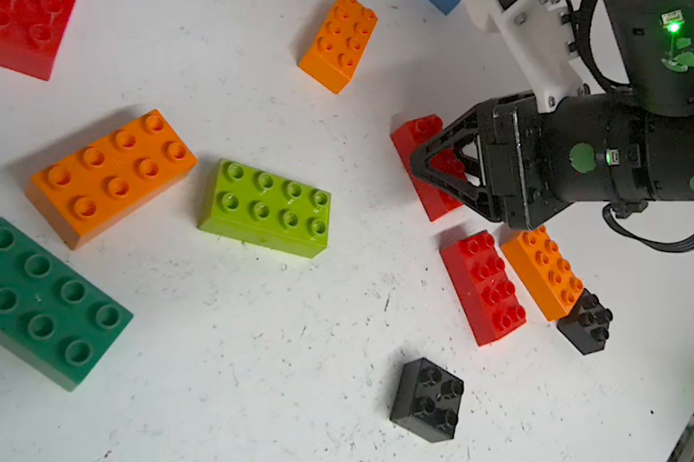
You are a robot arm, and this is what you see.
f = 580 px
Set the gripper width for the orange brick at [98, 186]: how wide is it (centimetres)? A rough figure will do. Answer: Roughly 3 centimetres.
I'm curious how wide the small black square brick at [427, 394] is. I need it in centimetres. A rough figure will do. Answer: Roughly 4 centimetres.
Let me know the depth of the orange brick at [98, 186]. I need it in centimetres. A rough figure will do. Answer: Roughly 26 centimetres.
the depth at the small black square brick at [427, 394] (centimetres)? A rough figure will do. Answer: Roughly 32 centimetres.
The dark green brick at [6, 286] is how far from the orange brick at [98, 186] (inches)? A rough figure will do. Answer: Roughly 2 inches.
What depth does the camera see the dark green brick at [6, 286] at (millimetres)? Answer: Roughly 220 millimetres.
